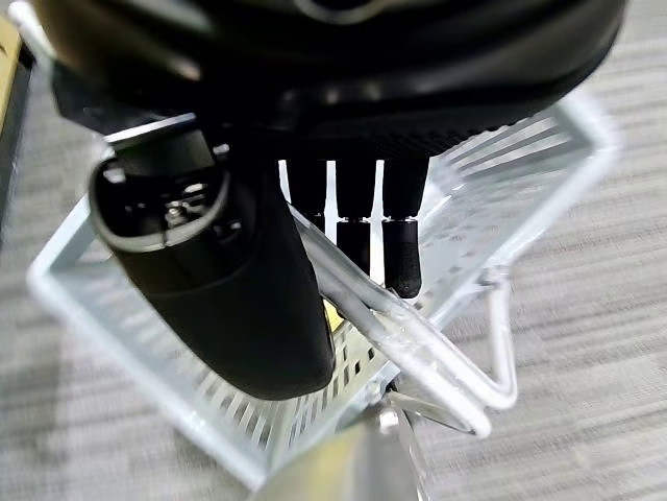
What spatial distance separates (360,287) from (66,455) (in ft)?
2.543

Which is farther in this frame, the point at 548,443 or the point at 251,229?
the point at 548,443

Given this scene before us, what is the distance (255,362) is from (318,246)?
0.041 meters

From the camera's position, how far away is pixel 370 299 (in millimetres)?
103

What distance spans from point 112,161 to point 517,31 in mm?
69

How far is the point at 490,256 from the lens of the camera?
0.795ft

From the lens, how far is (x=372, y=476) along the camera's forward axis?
0.517 ft

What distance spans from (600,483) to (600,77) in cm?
88.2

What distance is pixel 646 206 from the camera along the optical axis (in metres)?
0.642

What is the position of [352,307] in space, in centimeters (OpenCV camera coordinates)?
(0.7, 1.5, 10.1)

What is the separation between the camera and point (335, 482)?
15.7 centimetres

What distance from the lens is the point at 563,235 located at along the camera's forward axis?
2.089 ft

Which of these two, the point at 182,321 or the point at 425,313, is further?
the point at 425,313

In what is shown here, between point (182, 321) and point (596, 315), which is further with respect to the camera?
point (596, 315)

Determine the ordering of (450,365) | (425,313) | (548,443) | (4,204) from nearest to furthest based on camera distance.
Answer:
1. (450,365)
2. (425,313)
3. (548,443)
4. (4,204)

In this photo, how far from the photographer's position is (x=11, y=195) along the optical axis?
0.770 metres

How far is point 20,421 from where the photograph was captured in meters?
0.600

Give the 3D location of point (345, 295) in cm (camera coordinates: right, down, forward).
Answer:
(0.4, 1.1, 9.9)

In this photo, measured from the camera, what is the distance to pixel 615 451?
50.8 centimetres

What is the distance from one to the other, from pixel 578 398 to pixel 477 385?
589 millimetres

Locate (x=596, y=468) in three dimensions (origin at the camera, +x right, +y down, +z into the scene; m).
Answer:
(0.431, 0.339, 0.503)

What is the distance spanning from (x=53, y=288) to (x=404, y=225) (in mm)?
280

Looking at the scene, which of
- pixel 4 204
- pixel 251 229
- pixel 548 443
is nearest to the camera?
pixel 251 229
